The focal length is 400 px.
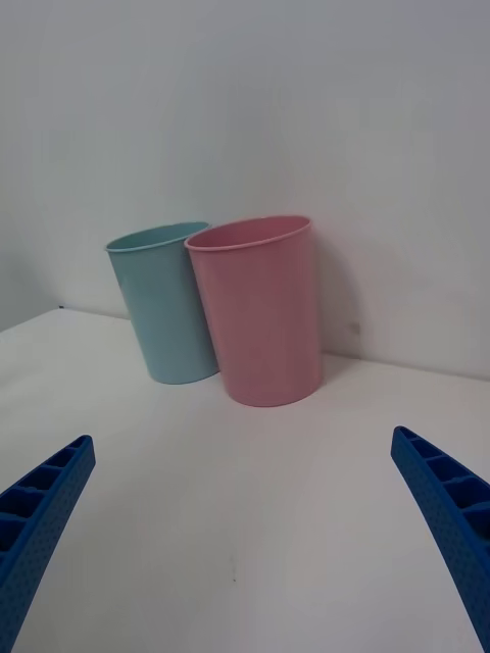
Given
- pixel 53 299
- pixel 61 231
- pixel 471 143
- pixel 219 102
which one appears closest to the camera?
pixel 471 143

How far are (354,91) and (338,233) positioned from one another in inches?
6.59

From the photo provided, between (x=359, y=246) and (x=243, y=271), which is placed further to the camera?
(x=359, y=246)

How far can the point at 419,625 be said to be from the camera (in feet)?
0.897

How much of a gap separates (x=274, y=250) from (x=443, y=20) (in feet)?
0.889

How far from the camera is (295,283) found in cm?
47.6

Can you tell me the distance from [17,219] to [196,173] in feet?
2.215

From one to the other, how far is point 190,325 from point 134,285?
3.89 inches

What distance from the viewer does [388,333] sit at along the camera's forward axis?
0.563 meters

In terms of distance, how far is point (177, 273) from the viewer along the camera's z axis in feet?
1.826

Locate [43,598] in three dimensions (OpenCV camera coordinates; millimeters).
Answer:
(-171, 233, 342)

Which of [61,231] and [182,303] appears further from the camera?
[61,231]

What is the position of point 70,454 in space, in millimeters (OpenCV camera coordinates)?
(-54, 40, 127)

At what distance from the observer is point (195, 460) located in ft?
1.530

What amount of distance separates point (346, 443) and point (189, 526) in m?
0.191

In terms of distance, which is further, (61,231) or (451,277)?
(61,231)

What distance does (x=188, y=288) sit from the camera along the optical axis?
0.571 metres

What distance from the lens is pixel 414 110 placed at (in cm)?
42.7

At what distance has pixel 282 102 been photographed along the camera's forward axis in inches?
19.97

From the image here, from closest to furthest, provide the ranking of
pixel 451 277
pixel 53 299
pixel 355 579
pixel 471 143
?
pixel 355 579 < pixel 471 143 < pixel 451 277 < pixel 53 299

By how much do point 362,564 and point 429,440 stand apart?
0.544 ft

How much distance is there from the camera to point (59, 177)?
865 mm

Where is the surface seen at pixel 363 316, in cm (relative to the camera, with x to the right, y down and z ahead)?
(17.6, -1.8, 57.4)
